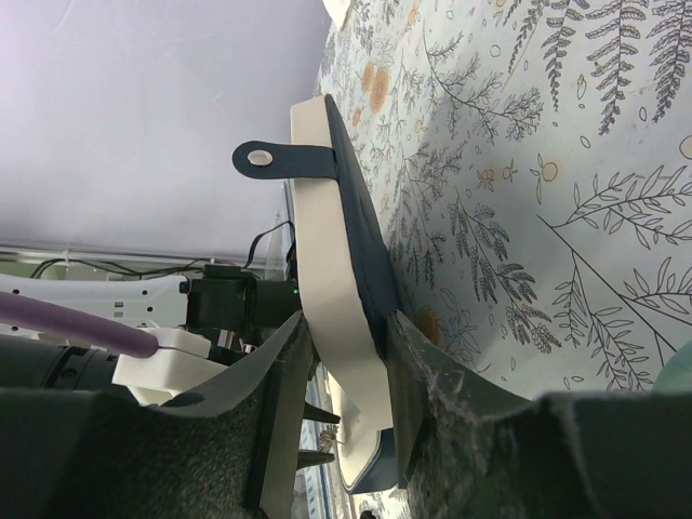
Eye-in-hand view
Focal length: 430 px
<question>How much further from the lens than the surface at (476, 17) is the surface at (252, 95)?</question>
<answer>Approximately 0.405 m</answer>
<question>Depth difference? the surface at (281, 127) vs. the surface at (661, 60).</question>
<answer>Approximately 0.553 m</answer>
<question>What's the distance from my viewpoint to the surface at (335, 466)?</question>
<answer>Approximately 0.396 m</answer>
<question>I wonder if the surface at (603, 209) is further away from the camera than the surface at (148, 334). (Y/N)</question>
<answer>Y</answer>
